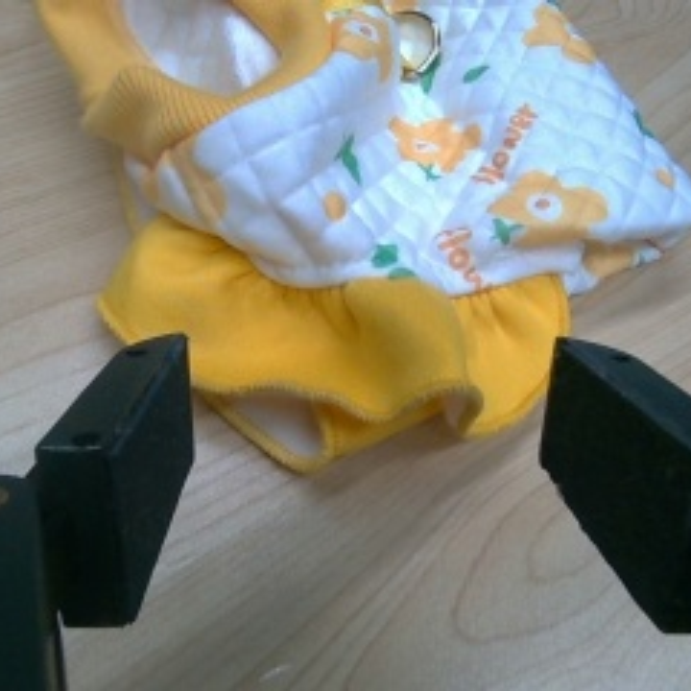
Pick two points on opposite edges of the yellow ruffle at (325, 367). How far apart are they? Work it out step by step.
Real span ≈ 4.1 cm
Opposite edges: (309, 469), (338, 287)
Span in the image = √((338 - 309)² + (469 - 287)²) = 184 px
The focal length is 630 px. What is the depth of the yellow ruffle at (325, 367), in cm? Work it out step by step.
Distance = focal length × real span / span in the image = 630 × 4.1 / 184 = 14.0 cm
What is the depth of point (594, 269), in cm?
17.6
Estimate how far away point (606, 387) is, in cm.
7.9
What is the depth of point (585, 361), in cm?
8.4
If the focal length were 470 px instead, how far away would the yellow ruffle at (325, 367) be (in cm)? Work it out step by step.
Distance = focal length × real span / span in the image = 470 × 4.1 / 184 = 10.5 cm
